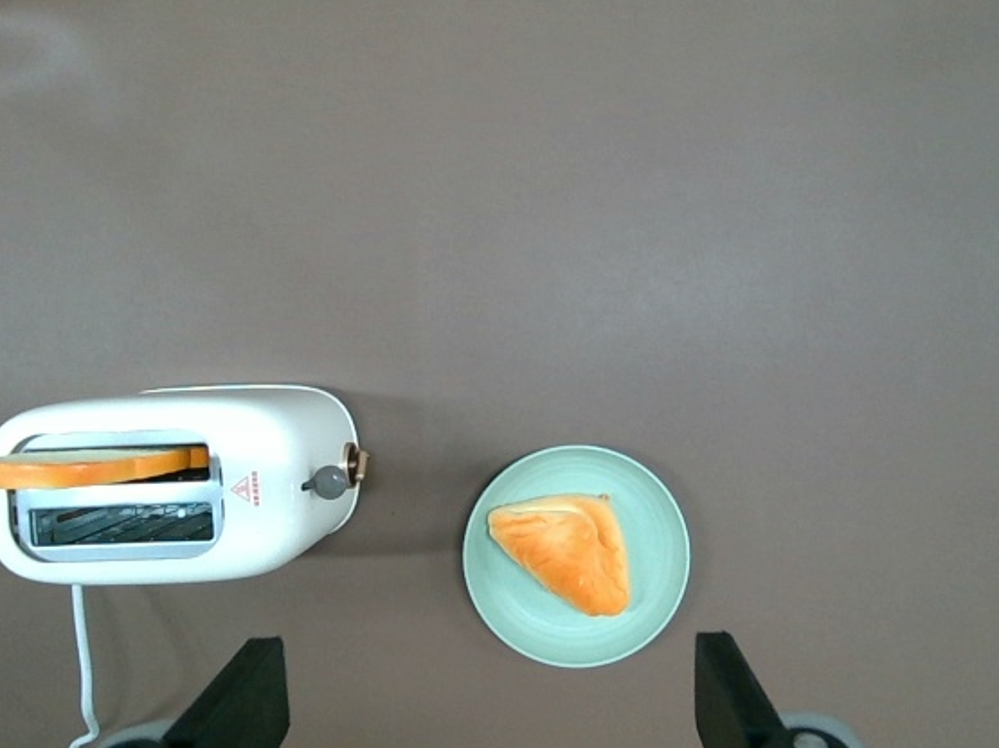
Operator: sideways move needed to align with the toaster seen at [265, 480]?
(a) 0.178 metres to the left (b) 0.178 metres to the right
Robot: a
Operator: The gripper tips — how far from the button seen at [330, 480]?
(a) 1.505 metres (b) 0.366 metres (c) 3.053 metres (d) 0.742 metres
Robot: b
Operator: Quick check: fingertips to the toaster seen at [265, 480], along the approach axis, how far?
(a) 0.069 metres (b) 0.310 metres (c) 0.146 metres (d) 0.659 metres
Robot: b
